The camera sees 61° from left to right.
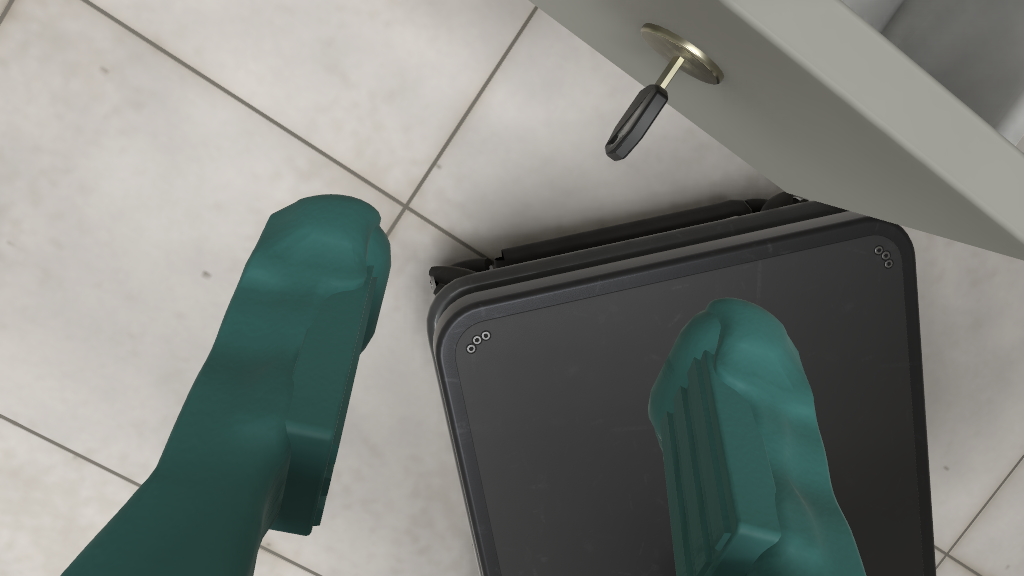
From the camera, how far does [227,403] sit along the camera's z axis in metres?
0.085

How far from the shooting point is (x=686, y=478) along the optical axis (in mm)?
107

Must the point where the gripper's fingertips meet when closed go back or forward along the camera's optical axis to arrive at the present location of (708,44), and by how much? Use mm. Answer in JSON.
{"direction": "forward", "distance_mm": 83}

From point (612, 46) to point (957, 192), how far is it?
0.123 metres

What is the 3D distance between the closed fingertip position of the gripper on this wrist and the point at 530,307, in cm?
55.7

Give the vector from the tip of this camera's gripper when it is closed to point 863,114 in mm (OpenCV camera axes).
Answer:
(71, -40, 59)

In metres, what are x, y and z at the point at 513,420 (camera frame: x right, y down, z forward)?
(0.001, 0.106, 0.699)

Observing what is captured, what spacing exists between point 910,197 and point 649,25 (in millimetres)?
78

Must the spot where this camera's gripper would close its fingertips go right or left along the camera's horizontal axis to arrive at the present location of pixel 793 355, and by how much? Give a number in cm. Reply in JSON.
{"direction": "right", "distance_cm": 3.5}

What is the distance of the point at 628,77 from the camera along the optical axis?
0.895 m

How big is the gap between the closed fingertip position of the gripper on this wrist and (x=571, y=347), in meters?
0.572

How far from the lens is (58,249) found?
85.1 centimetres

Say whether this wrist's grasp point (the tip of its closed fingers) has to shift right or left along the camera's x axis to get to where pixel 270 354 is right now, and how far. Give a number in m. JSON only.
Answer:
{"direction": "left", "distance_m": 0.028}

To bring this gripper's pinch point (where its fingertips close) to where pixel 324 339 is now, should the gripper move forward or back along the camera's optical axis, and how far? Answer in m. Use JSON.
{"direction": "back", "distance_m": 0.028}

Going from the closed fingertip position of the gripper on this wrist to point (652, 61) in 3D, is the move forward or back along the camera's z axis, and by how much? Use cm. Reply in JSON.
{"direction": "forward", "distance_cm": 13.9}

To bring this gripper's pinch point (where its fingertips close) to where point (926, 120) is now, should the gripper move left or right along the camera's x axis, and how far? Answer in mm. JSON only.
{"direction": "right", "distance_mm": 85}

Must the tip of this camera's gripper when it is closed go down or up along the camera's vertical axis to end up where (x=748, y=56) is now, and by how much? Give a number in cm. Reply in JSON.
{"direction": "up", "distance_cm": 5.6}

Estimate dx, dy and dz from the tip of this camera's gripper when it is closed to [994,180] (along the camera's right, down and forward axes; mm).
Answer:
(102, -28, 66)

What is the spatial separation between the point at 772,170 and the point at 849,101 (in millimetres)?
124

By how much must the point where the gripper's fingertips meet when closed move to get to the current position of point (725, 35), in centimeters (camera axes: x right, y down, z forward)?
(4.4, -5.9, 6.7)
